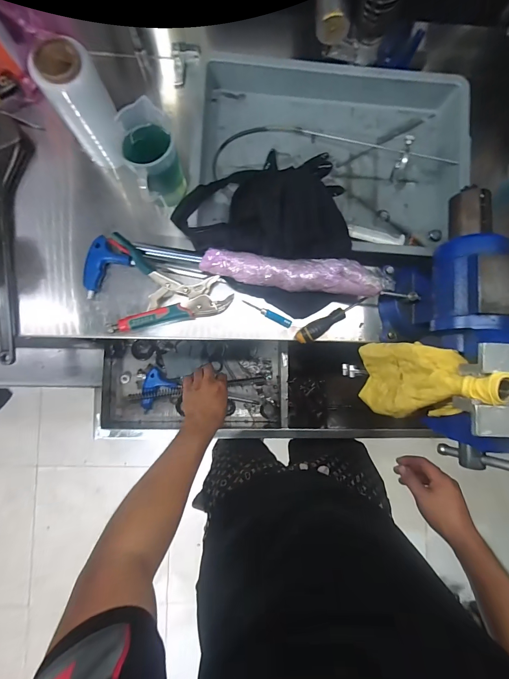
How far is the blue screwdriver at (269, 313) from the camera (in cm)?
56.9
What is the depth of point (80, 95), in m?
0.454
